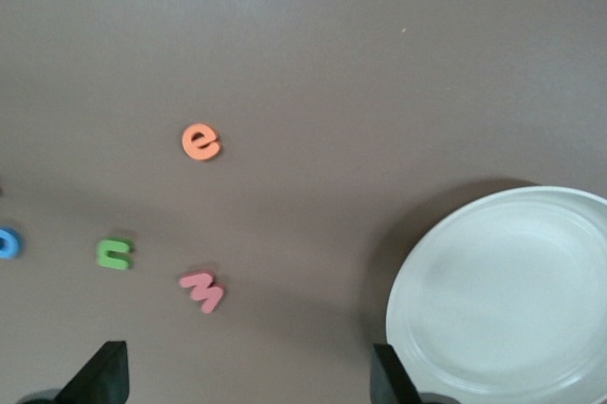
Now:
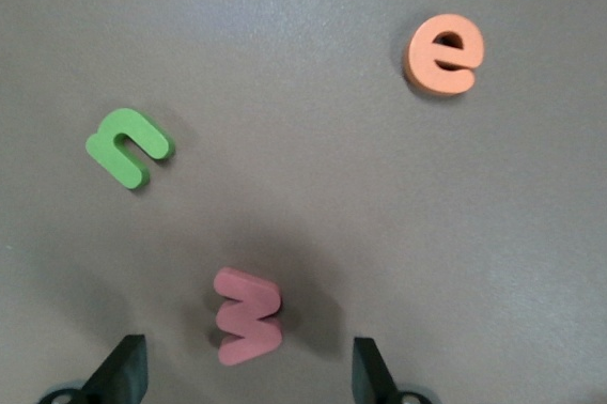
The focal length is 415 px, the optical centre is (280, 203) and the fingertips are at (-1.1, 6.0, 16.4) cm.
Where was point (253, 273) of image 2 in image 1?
[195, 270]
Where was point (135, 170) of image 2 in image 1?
[122, 261]
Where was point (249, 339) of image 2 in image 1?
[210, 297]
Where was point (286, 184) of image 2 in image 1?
[183, 228]
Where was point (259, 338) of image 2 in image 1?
[213, 294]
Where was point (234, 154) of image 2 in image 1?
[155, 230]
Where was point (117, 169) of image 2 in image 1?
[116, 265]
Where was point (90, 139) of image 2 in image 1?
[98, 259]
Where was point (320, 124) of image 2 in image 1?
[175, 196]
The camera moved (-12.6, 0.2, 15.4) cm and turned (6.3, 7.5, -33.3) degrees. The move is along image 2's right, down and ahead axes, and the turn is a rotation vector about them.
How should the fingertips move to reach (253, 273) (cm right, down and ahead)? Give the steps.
In image 1: (195, 270)
Lens distortion: small
Corrected for the turn = (195, 270) rotated by (-6.3, -7.5, 33.3) degrees = (100, 241)
Parallax in x = 100 - 253 = -153 px
Pixels from centre = 100 - 280 = -180 px
Depth = (focal length * move right - pixels from centre * move ahead) / parallax = (415 * (-12.6) - (-180) * 15.4) / (-153) = (-5229 - (-2772)) / (-153) = -2457 / (-153) = 16.1 cm
Right of the camera = (x - centre x) * depth / focal length = (253 - 280) * 16.1 / 415 = -1.0 cm
Down from the camera = (y - centre y) * depth / focal length = (273 - 203) * 16.1 / 415 = 2.7 cm
From the fingertips = (right, down, depth) - fingertips = (-1.0, 2.7, 16.1) - (-1.1, 6.0, 16.4) = (0.1, -3.3, -0.3) cm
Between the fingers? no
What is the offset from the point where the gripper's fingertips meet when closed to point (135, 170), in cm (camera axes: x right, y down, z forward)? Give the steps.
In image 1: (122, 261)
Lens distortion: small
Corrected for the turn = (122, 261) rotated by (-6.3, -7.5, 33.3) degrees = (37, 190)
Parallax in x = 37 - 135 = -98 px
Pixels from centre = 37 - 280 = -243 px
Depth = (focal length * move right - pixels from centre * move ahead) / parallax = (415 * (-12.6) - (-243) * 15.4) / (-98) = (-5229 - (-3742.2)) / (-98) = -1486.8 / (-98) = 15.2 cm
Right of the camera = (x - centre x) * depth / focal length = (135 - 280) * 15.2 / 415 = -5.3 cm
Down from the camera = (y - centre y) * depth / focal length = (170 - 203) * 15.2 / 415 = -1.2 cm
From the fingertips = (right, down, depth) - fingertips = (-5.3, -1.2, 15.2) - (-1.1, 6.0, 16.4) = (-4.2, -7.2, -1.2) cm
Between the fingers? no
